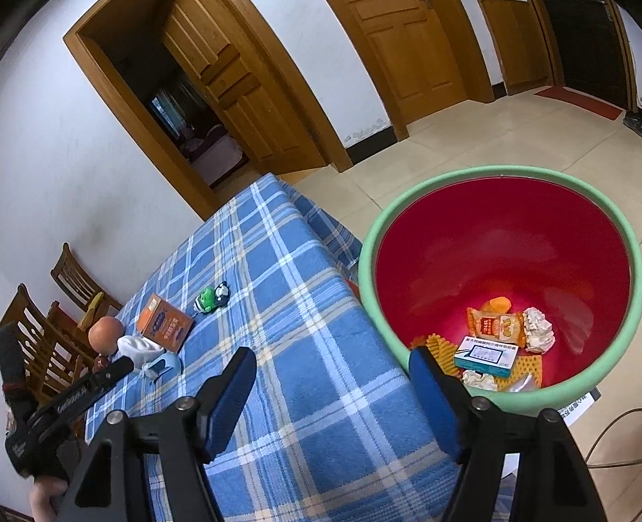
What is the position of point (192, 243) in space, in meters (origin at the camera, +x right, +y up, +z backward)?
(-0.233, 0.036, -0.444)

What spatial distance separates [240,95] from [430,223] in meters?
1.934

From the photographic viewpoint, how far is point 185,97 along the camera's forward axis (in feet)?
9.675

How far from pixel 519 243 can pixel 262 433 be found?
13.27 inches

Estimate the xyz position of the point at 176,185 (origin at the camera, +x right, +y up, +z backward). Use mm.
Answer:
(-873, 470, -1397)

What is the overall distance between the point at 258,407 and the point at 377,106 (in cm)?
170.2

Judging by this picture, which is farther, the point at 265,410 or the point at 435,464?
the point at 265,410

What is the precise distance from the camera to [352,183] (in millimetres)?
1477

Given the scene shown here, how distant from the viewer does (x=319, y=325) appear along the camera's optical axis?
0.182m

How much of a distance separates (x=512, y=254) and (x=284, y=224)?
29.2 centimetres

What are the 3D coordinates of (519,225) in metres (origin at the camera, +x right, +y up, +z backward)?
(0.230, 0.047, -0.245)

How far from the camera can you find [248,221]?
1.193ft

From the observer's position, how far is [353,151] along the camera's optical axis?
61.61 inches

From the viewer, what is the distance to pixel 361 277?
20.8cm

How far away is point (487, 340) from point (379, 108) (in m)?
1.553

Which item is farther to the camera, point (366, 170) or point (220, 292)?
point (366, 170)

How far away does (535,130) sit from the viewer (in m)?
1.040

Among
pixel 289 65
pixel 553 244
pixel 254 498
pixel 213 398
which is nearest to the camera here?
pixel 213 398

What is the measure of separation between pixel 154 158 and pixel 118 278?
0.954 metres

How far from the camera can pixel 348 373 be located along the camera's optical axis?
148mm

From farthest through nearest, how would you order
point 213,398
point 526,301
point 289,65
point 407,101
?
1. point 407,101
2. point 289,65
3. point 526,301
4. point 213,398

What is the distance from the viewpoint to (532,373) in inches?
9.91

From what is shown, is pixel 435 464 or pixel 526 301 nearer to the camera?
pixel 435 464
